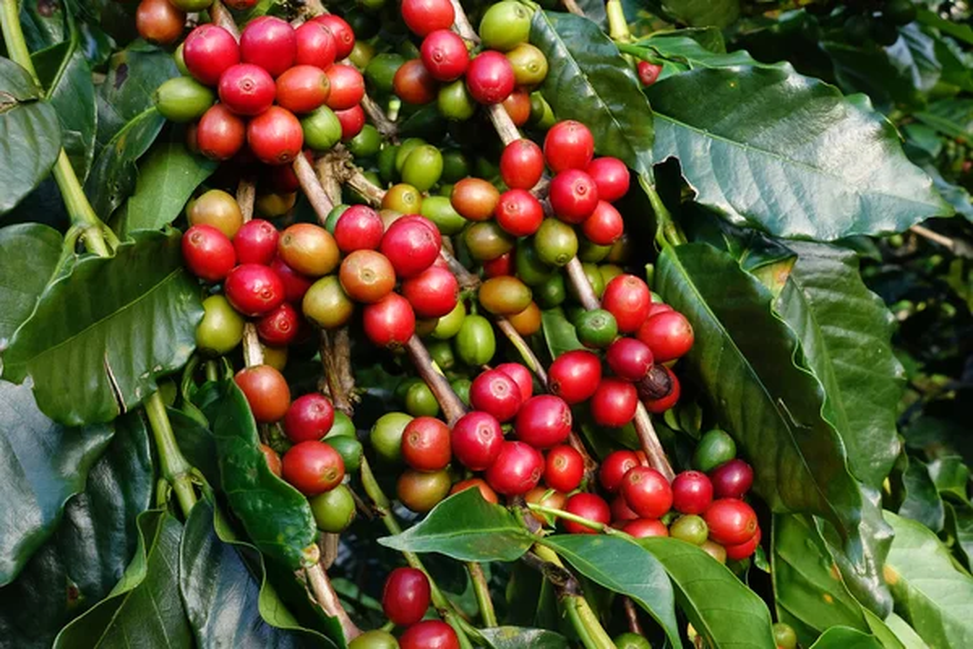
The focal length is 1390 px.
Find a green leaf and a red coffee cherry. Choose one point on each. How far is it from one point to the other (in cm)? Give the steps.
Green leaf: pixel (769, 399), depth: about 33.9 cm
Red coffee cherry: pixel (313, 468), depth: about 31.4 cm
Difference across the image: about 10.9 cm
Depth difference = 33.9 - 31.4 = 2.5 cm
Total distance = sqrt(difference across the image^2 + depth difference^2) = sqrt(10.9^2 + 2.5^2) = 11.2 cm
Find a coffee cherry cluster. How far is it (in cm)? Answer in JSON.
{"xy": [266, 90], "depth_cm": 33.5}
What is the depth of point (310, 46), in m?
0.35
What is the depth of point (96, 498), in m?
0.33
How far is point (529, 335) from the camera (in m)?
0.37
